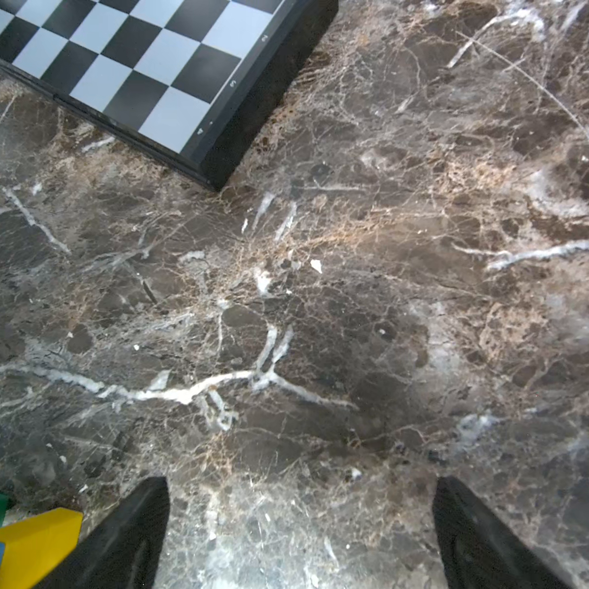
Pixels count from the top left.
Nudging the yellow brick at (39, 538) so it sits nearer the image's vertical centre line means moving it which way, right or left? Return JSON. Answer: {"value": "right"}
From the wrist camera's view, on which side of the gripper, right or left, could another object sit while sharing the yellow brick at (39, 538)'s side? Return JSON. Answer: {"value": "left"}
